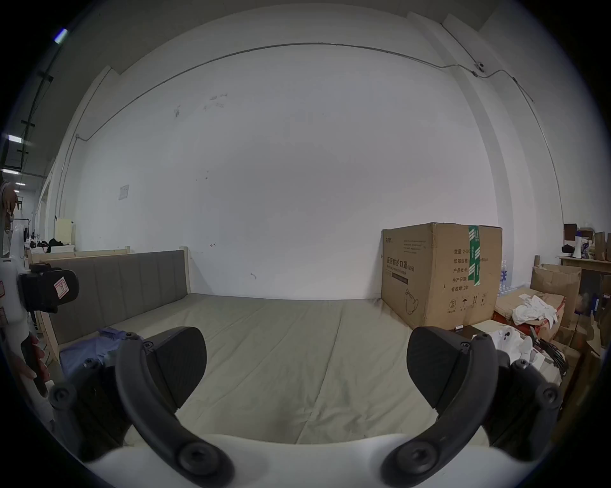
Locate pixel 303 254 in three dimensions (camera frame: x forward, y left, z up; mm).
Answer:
(1244, 14, -67)

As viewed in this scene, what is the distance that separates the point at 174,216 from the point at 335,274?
55.91 inches

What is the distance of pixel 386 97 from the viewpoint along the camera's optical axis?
3.806ft

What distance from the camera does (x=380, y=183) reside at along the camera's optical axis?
1199mm

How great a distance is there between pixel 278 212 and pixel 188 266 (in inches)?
34.78

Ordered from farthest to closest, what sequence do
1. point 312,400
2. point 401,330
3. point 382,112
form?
point 382,112 > point 401,330 > point 312,400

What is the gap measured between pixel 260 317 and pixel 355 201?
38.13 inches

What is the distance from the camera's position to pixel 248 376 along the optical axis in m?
0.433

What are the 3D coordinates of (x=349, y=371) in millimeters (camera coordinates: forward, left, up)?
(464, -139, -400)

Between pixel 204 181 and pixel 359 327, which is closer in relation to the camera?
pixel 359 327

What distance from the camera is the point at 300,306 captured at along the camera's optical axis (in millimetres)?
1092

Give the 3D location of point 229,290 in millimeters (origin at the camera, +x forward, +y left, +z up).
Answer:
(1281, 582, -355)

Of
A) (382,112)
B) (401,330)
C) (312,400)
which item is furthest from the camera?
(382,112)

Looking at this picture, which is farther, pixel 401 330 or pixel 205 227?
pixel 205 227

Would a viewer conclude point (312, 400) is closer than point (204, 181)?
Yes

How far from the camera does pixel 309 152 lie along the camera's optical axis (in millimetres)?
1222

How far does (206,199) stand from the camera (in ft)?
4.190

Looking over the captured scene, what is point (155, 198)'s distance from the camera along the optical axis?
1.310 metres

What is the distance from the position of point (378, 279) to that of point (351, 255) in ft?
0.903

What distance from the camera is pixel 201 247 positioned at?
50.68 inches

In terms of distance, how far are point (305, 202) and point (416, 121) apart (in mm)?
1251

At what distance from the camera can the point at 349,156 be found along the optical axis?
1205 millimetres

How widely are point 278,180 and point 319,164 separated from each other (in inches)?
12.66
